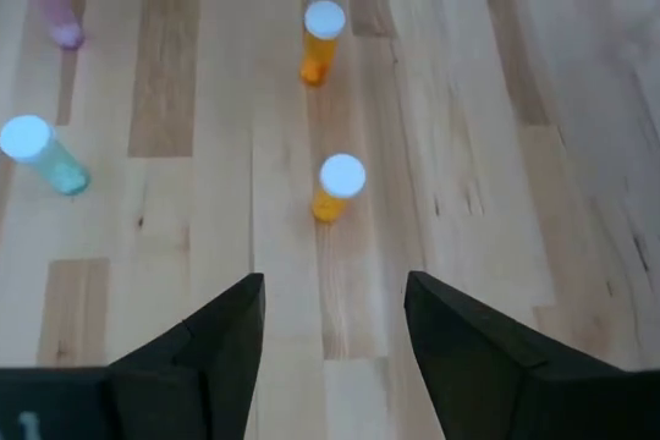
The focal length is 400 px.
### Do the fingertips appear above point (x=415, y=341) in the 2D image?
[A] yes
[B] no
A

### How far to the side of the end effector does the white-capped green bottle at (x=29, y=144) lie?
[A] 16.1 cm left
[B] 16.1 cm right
A

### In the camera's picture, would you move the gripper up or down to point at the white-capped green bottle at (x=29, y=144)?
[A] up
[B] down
A

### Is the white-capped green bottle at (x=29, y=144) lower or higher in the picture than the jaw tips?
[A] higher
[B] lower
A

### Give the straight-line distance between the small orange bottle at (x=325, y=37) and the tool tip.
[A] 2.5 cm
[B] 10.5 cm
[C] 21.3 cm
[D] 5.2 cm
C

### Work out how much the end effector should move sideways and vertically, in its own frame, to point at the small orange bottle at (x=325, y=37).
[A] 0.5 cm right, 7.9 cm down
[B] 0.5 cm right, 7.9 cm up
B

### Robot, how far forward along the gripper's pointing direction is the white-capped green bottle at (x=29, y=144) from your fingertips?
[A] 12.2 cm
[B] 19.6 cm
A

